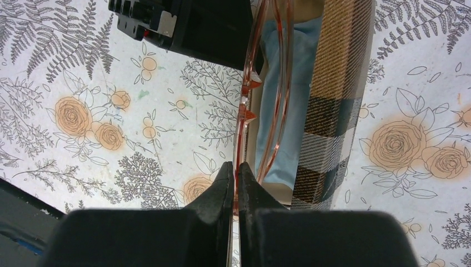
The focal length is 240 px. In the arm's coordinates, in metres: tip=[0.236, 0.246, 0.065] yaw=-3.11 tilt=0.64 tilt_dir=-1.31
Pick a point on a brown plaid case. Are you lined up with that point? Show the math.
Brown plaid case: pixel (344, 48)
Where the gripper would land if it went straight down: (247, 142)
Offset right in the image ≈ 0.050 m
Offset up in the image ≈ 0.064 m
Image right, in the arm's axes = (cos(yaw), sin(yaw)) = (cos(-3.11), sin(-3.11)) = (-1.000, -0.032)
Image up, in the arm's axes = (-sin(yaw), cos(yaw)) = (0.032, -1.000)
Move = offset right × image right + offset up × image up = 0.050 × (-1.000, -0.032) + 0.064 × (0.032, -1.000) = (-0.048, -0.066) m
New position = tip + move = (0.236, 0.246) + (-0.048, -0.066) = (0.188, 0.180) m
Length of the move = √((-0.048)² + (-0.066)²) = 0.082 m
Lined up (within 0.02 m)? 0.082 ≥ 0.02, so no
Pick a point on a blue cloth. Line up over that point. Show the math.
Blue cloth: pixel (281, 173)
Where the gripper would land if it went straight down: (247, 142)
Offset right in the image ≈ 0.028 m
Offset up in the image ≈ -0.027 m
Image right, in the arm's axes = (cos(yaw), sin(yaw)) = (cos(-3.11), sin(-3.11)) = (-1.000, -0.032)
Image up, in the arm's axes = (-sin(yaw), cos(yaw)) = (0.032, -1.000)
Move = offset right × image right + offset up × image up = 0.028 × (-1.000, -0.032) + (-0.027) × (0.032, -1.000) = (-0.029, 0.026) m
New position = tip + move = (0.236, 0.246) + (-0.029, 0.026) = (0.207, 0.272) m
Length of the move = √((-0.029)² + 0.026²) = 0.039 m
Lined up before the move (within 0.02 m)? 0.039 ≥ 0.02, so no
